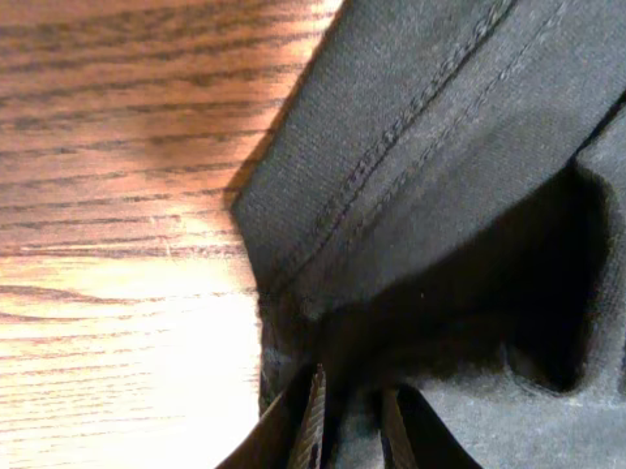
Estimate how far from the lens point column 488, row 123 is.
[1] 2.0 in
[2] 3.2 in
2
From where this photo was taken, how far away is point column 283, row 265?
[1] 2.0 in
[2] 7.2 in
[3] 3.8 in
3
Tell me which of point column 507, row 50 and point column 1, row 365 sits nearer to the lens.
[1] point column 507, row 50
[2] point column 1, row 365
1
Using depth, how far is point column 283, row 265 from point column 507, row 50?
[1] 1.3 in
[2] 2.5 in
2
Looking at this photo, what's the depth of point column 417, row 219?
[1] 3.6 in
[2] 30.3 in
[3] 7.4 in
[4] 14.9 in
1
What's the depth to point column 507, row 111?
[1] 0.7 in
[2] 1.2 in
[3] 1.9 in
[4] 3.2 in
4
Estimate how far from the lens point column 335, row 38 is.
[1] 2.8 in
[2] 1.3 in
1
